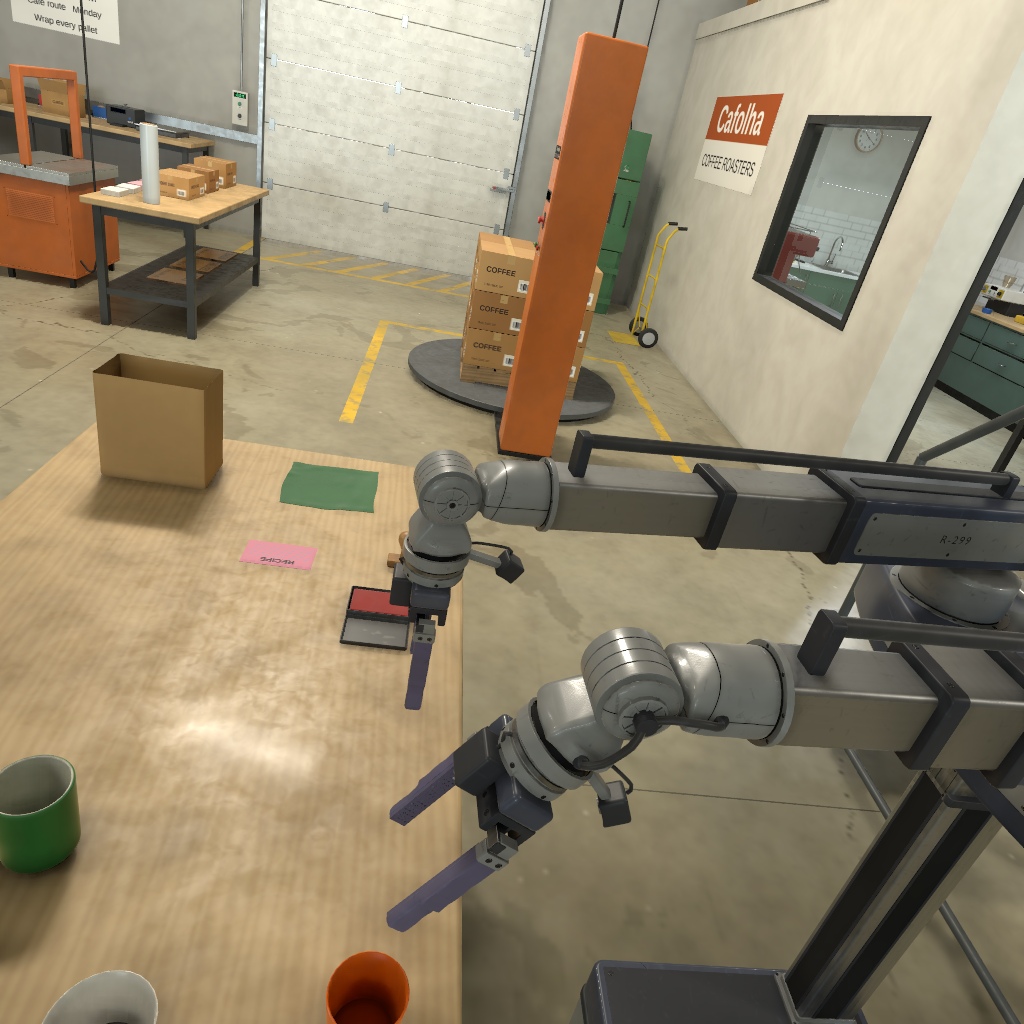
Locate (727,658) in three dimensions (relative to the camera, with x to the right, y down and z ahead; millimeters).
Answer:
(150, 102, 502)

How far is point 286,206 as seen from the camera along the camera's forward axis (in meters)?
8.05

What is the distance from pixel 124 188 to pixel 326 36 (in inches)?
152.00

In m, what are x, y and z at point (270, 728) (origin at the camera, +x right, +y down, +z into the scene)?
(-0.333, 0.299, 0.993)

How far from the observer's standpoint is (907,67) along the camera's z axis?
12.584 ft

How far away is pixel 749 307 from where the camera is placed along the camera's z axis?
535.2cm

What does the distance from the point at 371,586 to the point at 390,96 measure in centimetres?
779.6

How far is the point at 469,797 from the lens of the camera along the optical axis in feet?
6.74

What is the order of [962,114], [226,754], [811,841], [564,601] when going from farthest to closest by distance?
[962,114], [564,601], [811,841], [226,754]

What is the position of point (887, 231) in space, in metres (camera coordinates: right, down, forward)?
(1.985, -1.482, 3.804)

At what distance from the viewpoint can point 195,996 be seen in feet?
2.28

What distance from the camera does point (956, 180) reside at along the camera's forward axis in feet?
10.95

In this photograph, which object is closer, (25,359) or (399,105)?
(25,359)

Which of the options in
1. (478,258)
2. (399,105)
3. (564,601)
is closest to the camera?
(564,601)

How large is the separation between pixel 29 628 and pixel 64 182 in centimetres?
514.7

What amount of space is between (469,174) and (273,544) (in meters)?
7.64

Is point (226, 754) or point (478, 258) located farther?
point (478, 258)

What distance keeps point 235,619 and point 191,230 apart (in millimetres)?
4193

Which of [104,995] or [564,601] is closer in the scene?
[104,995]

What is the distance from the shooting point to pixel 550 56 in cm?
755.1

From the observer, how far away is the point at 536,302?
3.78 m

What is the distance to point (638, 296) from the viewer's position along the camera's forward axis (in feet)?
27.45

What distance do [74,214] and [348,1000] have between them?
19.333ft
